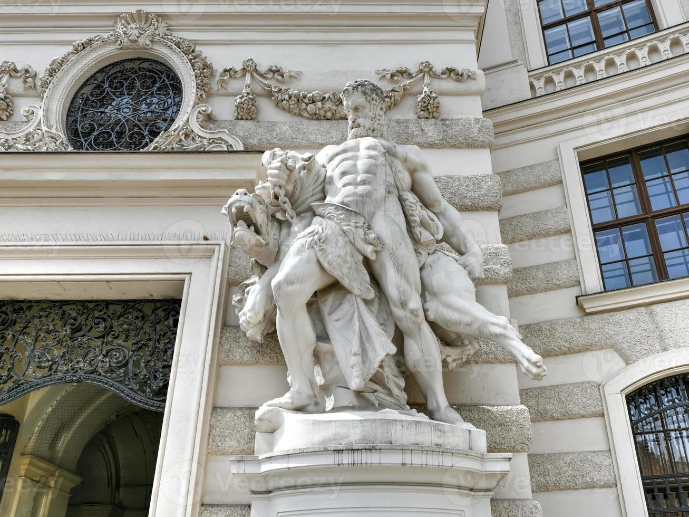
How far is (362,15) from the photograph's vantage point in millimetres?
6798

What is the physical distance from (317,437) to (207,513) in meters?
1.43

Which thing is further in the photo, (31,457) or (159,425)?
(159,425)

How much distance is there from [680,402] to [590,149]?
320 cm

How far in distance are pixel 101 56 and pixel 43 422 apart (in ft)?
17.0

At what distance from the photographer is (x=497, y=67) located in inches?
320

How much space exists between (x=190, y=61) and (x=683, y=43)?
19.9ft

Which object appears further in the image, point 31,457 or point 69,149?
point 31,457

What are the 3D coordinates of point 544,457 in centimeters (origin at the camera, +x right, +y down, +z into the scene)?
(198, 197, 569)

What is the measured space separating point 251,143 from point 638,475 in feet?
16.4

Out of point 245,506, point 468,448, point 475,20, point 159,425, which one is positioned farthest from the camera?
point 159,425

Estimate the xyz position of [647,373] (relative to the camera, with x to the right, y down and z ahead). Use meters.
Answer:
(3.03, 1.15, 5.72)

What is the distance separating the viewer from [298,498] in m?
3.53

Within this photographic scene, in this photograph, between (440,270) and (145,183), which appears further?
(145,183)

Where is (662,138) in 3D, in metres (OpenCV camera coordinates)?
(3.90, -1.47, 7.01)

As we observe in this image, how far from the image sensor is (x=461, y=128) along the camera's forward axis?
6.03 m

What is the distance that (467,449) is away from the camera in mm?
3665

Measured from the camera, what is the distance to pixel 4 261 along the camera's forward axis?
5.55 meters

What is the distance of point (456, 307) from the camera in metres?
4.19

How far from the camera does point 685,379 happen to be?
18.8ft

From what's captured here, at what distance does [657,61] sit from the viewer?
23.2 ft

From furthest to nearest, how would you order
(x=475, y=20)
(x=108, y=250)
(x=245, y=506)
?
1. (x=475, y=20)
2. (x=108, y=250)
3. (x=245, y=506)

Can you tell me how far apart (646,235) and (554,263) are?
1194 mm
